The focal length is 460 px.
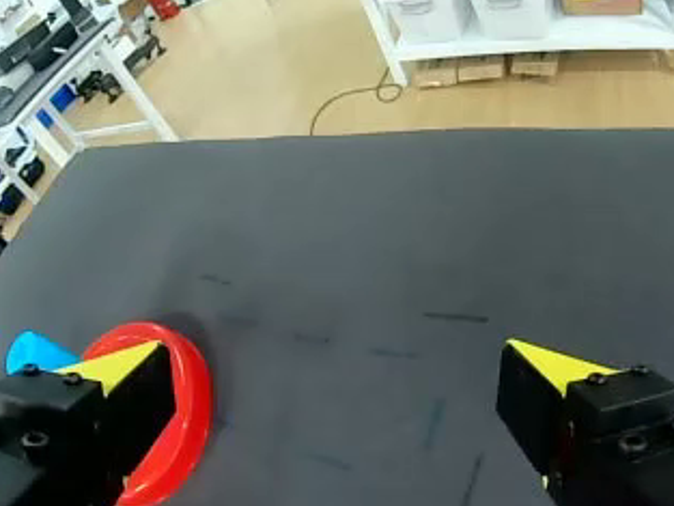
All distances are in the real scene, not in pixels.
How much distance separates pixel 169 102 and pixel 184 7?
212.4cm

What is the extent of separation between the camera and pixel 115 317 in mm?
441

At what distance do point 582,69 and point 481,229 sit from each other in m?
1.365

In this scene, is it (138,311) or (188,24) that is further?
(188,24)

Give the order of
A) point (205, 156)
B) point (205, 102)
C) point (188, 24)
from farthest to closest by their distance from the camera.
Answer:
1. point (188, 24)
2. point (205, 102)
3. point (205, 156)

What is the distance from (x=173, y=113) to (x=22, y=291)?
207.3 centimetres

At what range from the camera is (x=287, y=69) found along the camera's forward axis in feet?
6.959

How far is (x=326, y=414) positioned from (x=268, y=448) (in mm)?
49

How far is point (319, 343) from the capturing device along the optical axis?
330 mm

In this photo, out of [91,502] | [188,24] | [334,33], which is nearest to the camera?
[91,502]

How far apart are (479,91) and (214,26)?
95.91 inches

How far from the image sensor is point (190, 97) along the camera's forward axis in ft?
7.931

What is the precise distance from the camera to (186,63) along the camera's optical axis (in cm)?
281.0

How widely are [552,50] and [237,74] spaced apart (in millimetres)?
1662

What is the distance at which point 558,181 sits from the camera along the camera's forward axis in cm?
32.0

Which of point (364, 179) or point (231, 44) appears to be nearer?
point (364, 179)

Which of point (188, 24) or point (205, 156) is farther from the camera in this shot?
point (188, 24)

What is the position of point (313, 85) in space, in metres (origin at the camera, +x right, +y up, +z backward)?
(-0.109, 0.742, -1.925)

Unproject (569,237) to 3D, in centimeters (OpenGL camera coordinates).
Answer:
(16.3, 0.7, -29.1)

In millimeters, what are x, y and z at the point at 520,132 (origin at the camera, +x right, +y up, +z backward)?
(159, 102, -363)

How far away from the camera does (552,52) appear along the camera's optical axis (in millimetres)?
1336

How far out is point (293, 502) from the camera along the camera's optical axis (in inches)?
10.44

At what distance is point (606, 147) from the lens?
0.316 meters
